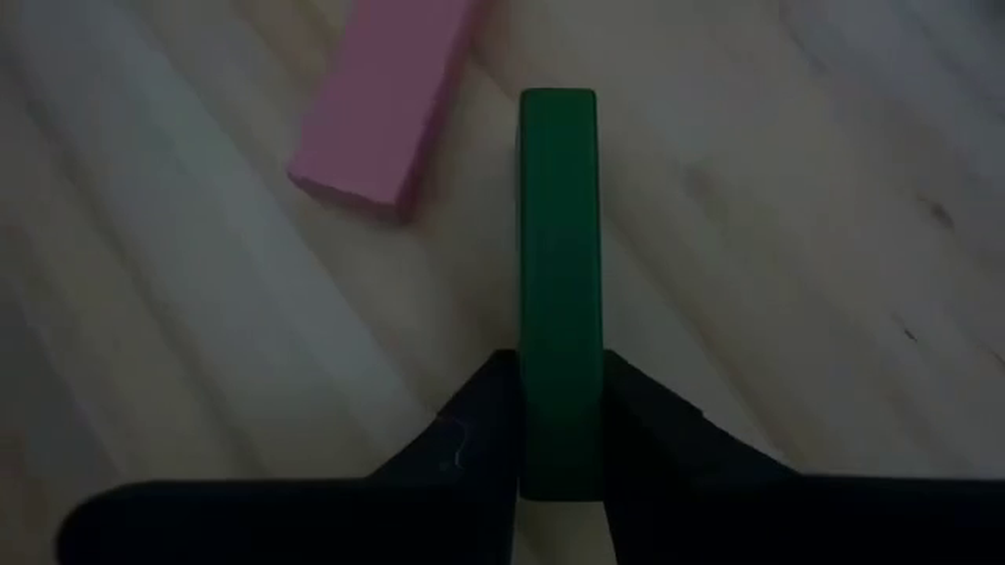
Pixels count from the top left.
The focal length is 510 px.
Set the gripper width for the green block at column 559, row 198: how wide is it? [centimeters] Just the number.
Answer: 1.3
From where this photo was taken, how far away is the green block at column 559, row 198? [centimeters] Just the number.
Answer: 8.5
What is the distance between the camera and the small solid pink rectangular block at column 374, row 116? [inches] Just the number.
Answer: 3.9
